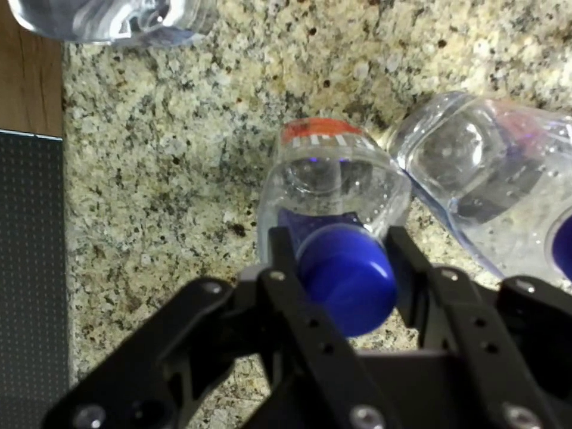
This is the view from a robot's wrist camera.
what depth is the speckled beige granite counter at (163, 179) at -> 31.0 centimeters
Say how far the blue screw cap at (350, 282) is from the spot at pixel (378, 123). -> 19.1 centimeters
i need the depth for the blue screw cap at (350, 282) -> 13.0 centimeters
